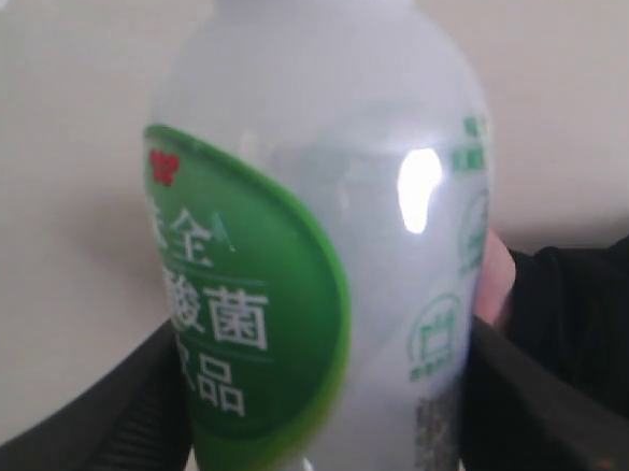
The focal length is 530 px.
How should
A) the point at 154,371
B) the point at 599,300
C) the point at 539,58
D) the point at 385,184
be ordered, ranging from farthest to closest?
the point at 539,58 > the point at 599,300 > the point at 154,371 > the point at 385,184

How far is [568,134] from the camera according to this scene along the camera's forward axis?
31.1cm

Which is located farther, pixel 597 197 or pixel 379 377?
pixel 597 197

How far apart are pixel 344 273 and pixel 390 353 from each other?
0.015 m

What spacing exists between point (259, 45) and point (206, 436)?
64 mm

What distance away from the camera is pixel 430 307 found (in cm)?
8.2

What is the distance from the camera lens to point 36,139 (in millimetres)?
291

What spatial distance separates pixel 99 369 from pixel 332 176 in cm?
28.6

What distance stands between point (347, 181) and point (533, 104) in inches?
10.92

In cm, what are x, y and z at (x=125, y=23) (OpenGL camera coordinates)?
(-10.4, 11.7, -28.7)

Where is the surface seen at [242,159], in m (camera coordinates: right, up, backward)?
(-0.009, 0.010, -0.069)

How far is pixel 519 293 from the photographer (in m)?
0.242

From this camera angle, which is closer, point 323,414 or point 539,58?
point 323,414

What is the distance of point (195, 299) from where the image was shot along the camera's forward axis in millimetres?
80

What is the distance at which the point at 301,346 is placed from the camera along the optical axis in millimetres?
76

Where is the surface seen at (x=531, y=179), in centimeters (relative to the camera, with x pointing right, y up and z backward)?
(12.8, 3.4, -31.4)

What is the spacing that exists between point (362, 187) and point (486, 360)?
0.046 metres

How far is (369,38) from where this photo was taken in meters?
0.075

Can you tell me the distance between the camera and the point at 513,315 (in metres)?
0.241

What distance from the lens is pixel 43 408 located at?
31.3 cm

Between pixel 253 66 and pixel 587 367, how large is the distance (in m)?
0.227

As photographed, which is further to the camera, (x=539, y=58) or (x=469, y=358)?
(x=539, y=58)

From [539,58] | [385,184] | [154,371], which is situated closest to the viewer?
[385,184]
